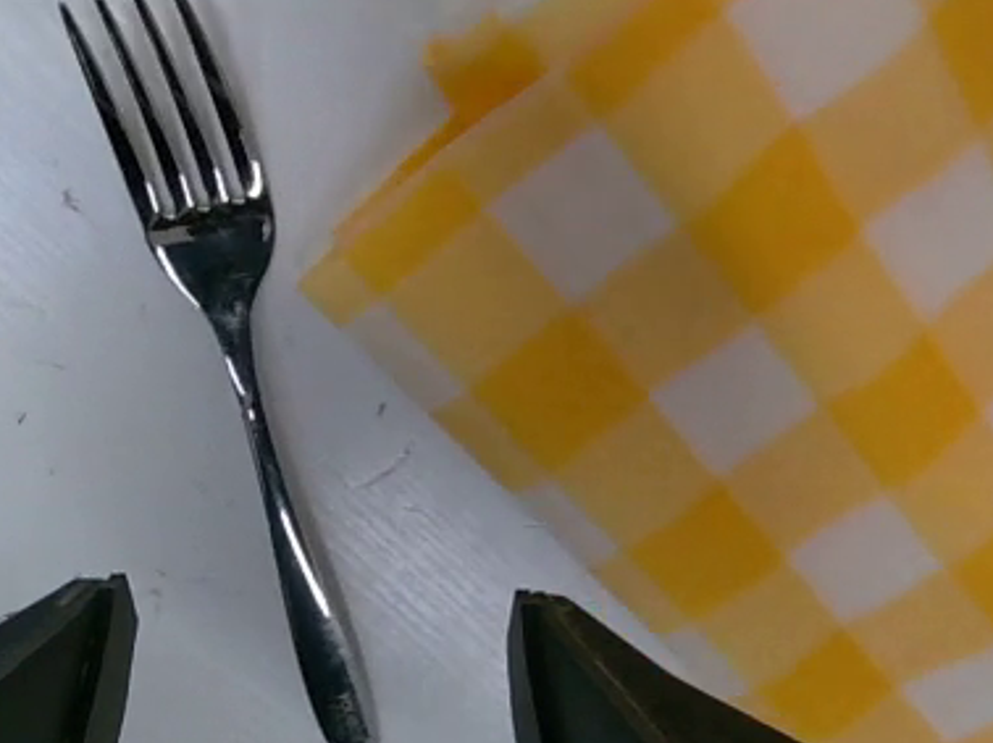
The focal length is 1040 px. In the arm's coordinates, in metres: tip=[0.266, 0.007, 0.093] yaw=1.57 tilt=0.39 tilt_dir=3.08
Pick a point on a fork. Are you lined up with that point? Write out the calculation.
Fork: at (229, 329)
Going straight down, the gripper lands at: (320, 390)
Offset right in the image ≈ -0.018 m
Offset up in the image ≈ 0.015 m
Image right, in the arm's axes = (cos(yaw), sin(yaw)) = (cos(1.57), sin(1.57)) = (0.001, 1.000)
Image up, in the arm's axes = (-sin(yaw), cos(yaw)) = (-1.000, 0.001)
Move = offset right × image right + offset up × image up = -0.018 × (0.001, 1.000) + 0.015 × (-1.000, 0.001) = (-0.015, -0.018) m
Target = tip + move = (0.266, 0.007) + (-0.015, -0.018) = (0.251, -0.011) m
Length of the move = √((-0.015)² + (-0.018)²) = 0.023 m
Lined up (within 0.02 m)? 0.023 ≥ 0.02, so no
